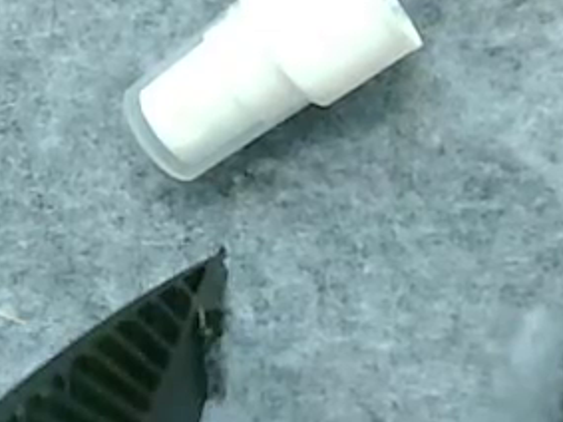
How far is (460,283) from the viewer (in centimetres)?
14.3

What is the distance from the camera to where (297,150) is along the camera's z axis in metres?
0.141

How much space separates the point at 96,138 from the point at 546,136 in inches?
2.77

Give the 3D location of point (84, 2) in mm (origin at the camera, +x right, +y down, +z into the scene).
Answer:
(-31, -33, 140)

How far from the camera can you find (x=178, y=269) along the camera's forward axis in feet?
0.482

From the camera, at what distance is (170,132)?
0.421ft

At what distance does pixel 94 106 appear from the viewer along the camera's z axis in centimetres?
14.3

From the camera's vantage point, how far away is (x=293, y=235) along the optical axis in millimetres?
144

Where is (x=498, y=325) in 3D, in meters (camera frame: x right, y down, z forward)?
(0.034, 0.018, 0.143)

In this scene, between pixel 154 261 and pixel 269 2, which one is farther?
pixel 154 261

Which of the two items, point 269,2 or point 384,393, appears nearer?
point 269,2

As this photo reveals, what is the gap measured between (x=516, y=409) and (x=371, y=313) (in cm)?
2.7

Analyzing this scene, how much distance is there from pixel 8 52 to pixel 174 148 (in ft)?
0.118

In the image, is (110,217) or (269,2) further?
(110,217)

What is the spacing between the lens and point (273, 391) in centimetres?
14.9

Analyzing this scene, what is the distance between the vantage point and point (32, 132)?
0.145 metres

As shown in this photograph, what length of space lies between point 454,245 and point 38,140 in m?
0.069

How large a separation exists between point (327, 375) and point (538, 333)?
0.111ft

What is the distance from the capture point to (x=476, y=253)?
141 mm

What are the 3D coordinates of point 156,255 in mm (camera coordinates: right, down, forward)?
(-21, 7, 147)

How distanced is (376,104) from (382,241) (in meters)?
0.022
